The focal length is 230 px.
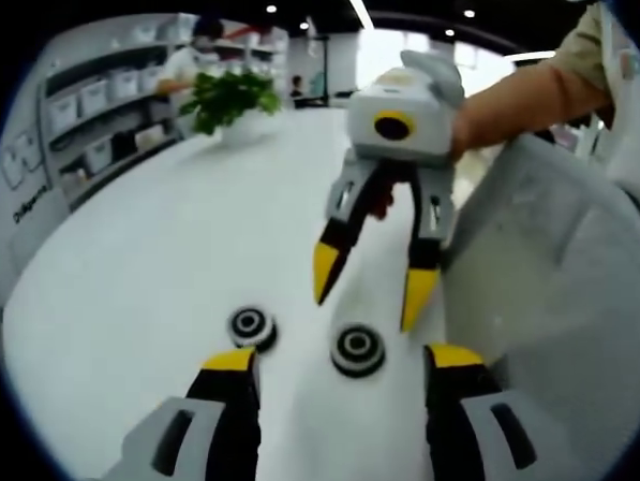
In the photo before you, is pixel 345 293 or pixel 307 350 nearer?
pixel 307 350

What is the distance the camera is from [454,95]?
0.10 metres

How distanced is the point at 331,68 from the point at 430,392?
211.70 inches

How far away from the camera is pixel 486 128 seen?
0.18m

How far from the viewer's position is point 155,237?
317mm

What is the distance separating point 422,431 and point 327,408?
0.07 m

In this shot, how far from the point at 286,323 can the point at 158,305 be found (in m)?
0.16

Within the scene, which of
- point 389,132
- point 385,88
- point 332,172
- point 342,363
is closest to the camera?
point 385,88

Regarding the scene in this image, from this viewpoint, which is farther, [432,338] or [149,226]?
[149,226]

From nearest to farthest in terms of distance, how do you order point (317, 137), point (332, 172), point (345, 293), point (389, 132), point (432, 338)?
point (389, 132) < point (432, 338) < point (345, 293) < point (332, 172) < point (317, 137)

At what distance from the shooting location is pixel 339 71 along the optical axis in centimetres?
390.6

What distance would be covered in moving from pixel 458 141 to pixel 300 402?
0.858 feet

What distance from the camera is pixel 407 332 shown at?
183mm

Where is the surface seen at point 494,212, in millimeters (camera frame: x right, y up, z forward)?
(206, 35, 211)

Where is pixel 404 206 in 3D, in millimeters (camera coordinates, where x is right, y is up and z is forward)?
(138, 56, 353)

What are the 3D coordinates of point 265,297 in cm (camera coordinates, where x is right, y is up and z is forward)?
(-5.6, -5.8, 22.2)

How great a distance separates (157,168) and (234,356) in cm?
89.8

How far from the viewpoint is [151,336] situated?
17.7 cm

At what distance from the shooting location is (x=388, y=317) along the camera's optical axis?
0.20 m

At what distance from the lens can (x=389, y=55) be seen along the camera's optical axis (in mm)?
3418

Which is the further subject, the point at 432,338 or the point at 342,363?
the point at 432,338

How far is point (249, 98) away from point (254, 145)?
170 millimetres

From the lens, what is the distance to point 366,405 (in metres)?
0.14
